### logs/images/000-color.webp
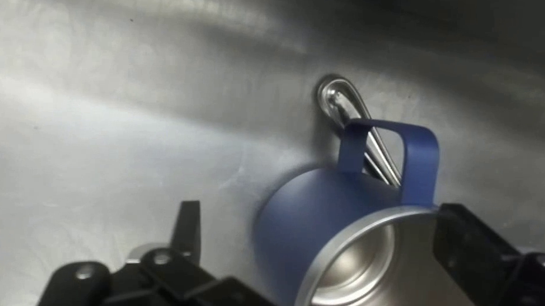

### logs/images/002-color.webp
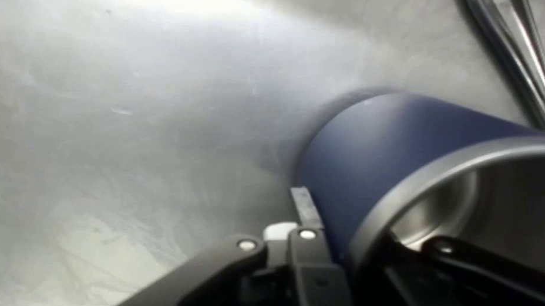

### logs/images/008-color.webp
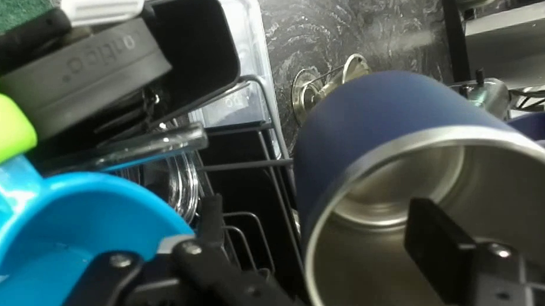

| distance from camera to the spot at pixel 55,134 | 0.134 m |
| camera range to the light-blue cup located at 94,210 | 0.164 m |
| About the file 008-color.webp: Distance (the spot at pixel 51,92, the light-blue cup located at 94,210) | 0.052 m |
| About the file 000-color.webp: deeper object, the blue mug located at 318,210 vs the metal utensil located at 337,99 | the metal utensil |
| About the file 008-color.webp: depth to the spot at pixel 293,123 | 0.633 m |
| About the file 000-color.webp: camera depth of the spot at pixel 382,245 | 0.255 m |
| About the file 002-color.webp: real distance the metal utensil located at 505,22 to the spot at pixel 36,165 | 0.215 m |
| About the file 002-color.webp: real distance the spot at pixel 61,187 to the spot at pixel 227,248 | 0.115 m |
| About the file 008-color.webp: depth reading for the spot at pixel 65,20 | 0.142 m |
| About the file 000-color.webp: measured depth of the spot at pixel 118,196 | 0.229 m |
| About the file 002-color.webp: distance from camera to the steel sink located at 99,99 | 0.185 m |
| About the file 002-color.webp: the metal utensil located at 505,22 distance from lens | 0.193 m |
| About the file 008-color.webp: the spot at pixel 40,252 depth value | 0.166 m |
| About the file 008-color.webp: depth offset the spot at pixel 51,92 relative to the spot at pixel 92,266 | 0.026 m |
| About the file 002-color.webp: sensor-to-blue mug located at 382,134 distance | 0.151 m |
